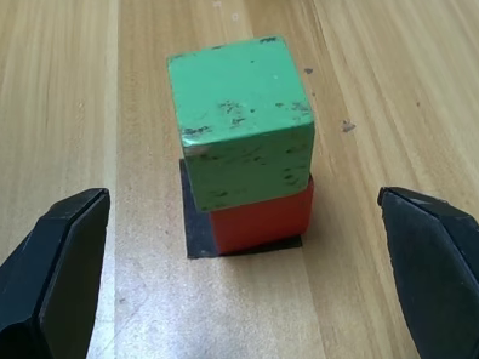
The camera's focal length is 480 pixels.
Seen from the camera, the red block at (243, 228) lies at a depth of 19.1 centimeters.
The green block at (245, 123) sits 14.7 centimeters from the camera.
In reality, the green block at (245, 123) is 4.1 centimeters wide.
